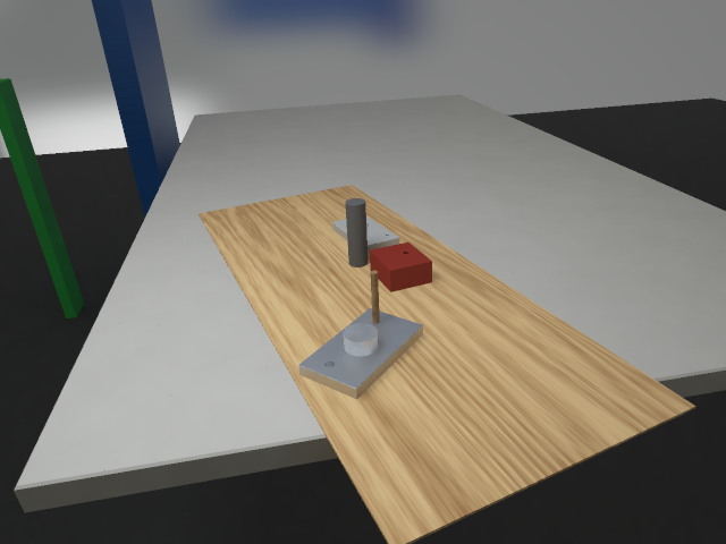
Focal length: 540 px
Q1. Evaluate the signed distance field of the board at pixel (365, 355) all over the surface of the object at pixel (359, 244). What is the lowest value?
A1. 117 mm.

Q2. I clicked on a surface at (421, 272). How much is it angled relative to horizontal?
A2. 90°.

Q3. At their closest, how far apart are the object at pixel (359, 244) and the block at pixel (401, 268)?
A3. 14 mm.

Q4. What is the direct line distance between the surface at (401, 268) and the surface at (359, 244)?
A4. 77 mm.

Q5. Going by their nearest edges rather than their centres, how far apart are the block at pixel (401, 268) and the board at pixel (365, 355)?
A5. 56 mm.

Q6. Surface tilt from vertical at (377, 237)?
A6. 88°.

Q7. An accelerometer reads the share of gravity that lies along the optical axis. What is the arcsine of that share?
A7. 27°.

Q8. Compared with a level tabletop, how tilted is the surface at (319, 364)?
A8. 1°.

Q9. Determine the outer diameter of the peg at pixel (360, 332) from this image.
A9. 32 mm.

